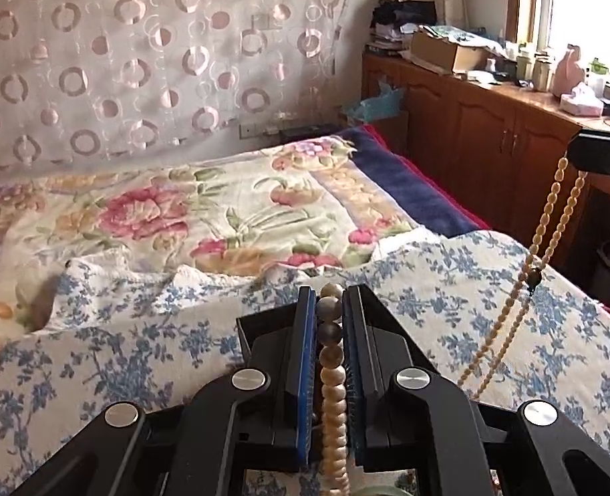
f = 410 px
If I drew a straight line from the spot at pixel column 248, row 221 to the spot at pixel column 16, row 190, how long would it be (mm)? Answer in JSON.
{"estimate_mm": 848}
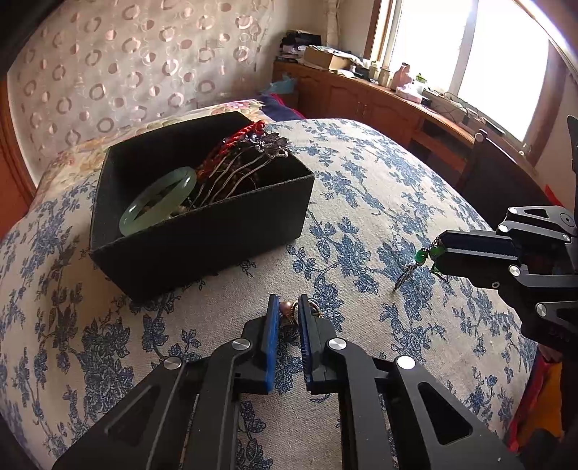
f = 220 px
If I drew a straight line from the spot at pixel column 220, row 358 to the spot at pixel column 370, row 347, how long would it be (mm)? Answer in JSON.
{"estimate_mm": 93}
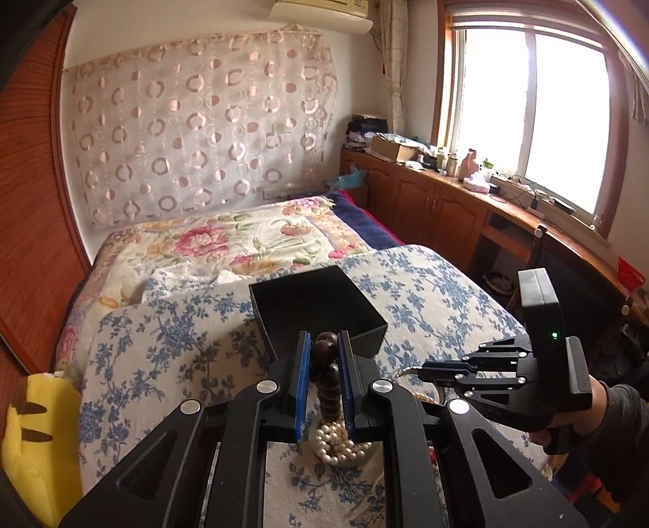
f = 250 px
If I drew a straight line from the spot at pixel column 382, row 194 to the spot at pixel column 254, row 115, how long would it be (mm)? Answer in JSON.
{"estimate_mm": 1221}
